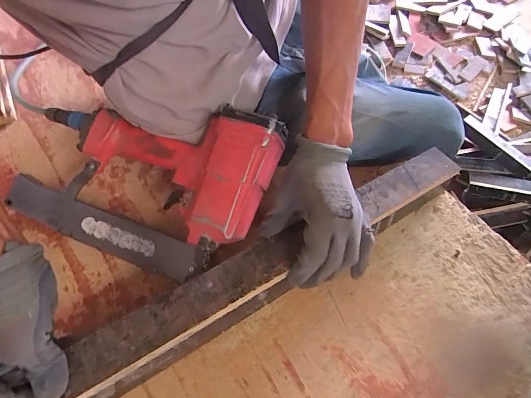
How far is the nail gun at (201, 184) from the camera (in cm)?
44.4
